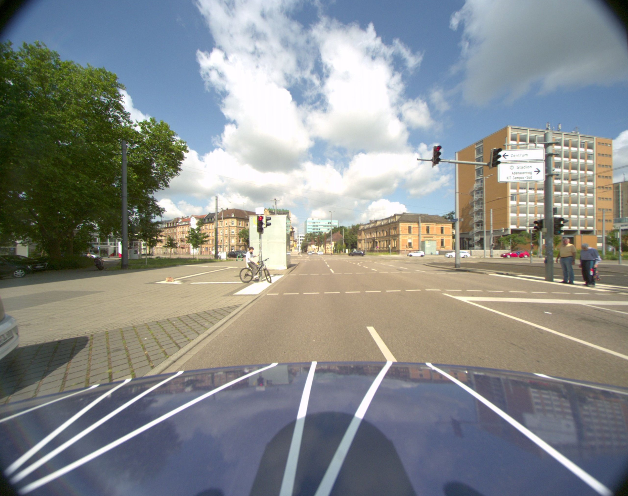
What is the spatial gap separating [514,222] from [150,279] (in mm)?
88252

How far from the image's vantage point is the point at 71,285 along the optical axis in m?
10.8

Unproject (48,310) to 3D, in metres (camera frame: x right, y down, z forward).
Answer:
(-8.01, 1.87, 6.73)

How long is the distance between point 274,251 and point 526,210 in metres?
85.6

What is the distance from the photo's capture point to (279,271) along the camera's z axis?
16354mm

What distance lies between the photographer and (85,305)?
7.30 metres

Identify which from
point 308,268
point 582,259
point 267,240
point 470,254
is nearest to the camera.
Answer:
point 582,259

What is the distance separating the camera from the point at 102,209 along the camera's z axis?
60.3 ft

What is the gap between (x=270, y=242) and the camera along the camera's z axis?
55.4 feet

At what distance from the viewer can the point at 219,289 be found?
32.4ft

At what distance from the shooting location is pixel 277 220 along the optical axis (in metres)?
16.8

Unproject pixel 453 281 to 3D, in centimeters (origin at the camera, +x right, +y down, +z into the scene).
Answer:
(685, 163, 1082)

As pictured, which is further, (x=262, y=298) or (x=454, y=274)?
(x=454, y=274)

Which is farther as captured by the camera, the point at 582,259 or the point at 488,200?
the point at 488,200

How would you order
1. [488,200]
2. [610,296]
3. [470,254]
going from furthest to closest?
[488,200] > [470,254] > [610,296]

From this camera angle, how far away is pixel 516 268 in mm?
18813

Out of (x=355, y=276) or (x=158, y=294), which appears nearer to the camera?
(x=158, y=294)

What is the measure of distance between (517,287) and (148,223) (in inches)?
1051

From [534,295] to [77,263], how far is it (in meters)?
33.6

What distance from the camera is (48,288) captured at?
10.0 m

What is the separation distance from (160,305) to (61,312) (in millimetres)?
2461

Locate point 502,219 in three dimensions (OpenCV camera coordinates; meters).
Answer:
(57.41, -8.75, 67.61)

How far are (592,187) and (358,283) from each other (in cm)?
11130
